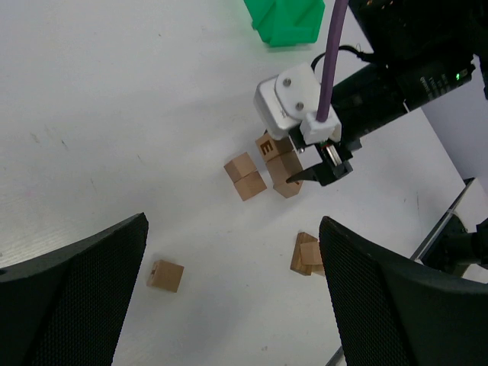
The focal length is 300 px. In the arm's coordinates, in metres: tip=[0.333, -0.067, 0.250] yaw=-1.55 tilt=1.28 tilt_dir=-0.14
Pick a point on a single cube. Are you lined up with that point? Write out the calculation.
Single cube: at (165, 275)
Where the gripper would land, going straight down: (145, 263)
Offset right in the image ≈ 0.019 m
Offset up in the image ≈ -0.014 m
Image right, in the arm's axes = (cos(yaw), sin(yaw)) = (cos(-1.55), sin(-1.55)) = (0.021, -1.000)
Image up, in the arm's axes = (-sin(yaw), cos(yaw)) = (1.000, 0.021)
Move = offset right × image right + offset up × image up = 0.019 × (0.021, -1.000) + (-0.014) × (1.000, 0.021) = (-0.014, -0.019) m
Target = tip + move = (0.333, -0.067) + (-0.014, -0.019) = (0.319, -0.086) m
Distance to move = √((-0.014)² + (-0.019)²) = 0.024 m
Lined up (within 0.02 m)? 0.024 ≥ 0.02, so no
